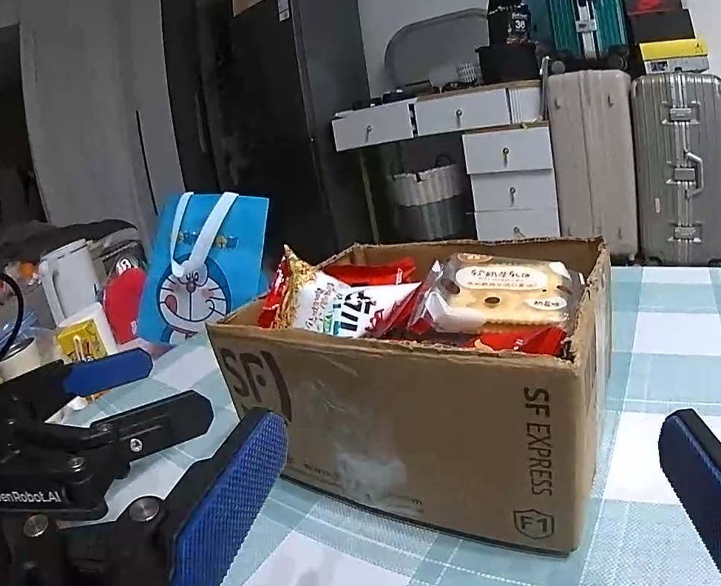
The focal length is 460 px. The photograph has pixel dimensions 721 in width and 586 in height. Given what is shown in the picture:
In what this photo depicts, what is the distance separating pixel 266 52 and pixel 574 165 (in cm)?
166.3

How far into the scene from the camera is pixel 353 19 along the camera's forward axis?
2.245 m

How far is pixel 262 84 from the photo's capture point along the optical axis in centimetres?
223.4

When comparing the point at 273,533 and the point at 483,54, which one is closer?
the point at 273,533

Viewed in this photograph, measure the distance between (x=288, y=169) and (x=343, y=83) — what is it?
0.540 meters

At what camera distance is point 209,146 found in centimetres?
270.0

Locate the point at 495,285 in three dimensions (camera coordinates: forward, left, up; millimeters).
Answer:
(225, -69, 4)

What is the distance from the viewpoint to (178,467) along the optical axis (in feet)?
1.083

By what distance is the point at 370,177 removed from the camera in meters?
2.279

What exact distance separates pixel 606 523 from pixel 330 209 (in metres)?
2.162

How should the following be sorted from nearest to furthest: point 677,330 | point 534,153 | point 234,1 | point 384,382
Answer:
point 384,382 → point 677,330 → point 534,153 → point 234,1

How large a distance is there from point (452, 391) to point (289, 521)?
6.12 inches

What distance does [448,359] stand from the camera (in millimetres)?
158

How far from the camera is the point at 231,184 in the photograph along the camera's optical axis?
8.804 feet

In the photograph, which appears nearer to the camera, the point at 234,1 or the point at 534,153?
the point at 534,153

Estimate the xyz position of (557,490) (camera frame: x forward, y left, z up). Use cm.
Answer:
(15.4, -7.3, -7.9)

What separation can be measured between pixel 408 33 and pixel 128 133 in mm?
2362

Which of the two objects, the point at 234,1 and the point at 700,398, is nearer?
the point at 700,398

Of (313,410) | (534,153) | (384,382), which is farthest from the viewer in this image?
(534,153)

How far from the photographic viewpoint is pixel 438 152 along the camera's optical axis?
2193mm

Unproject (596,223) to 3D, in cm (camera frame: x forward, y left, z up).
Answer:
(163.9, -94.1, 28.4)

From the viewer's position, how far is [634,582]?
0.144 m

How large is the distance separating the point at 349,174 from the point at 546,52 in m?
1.150
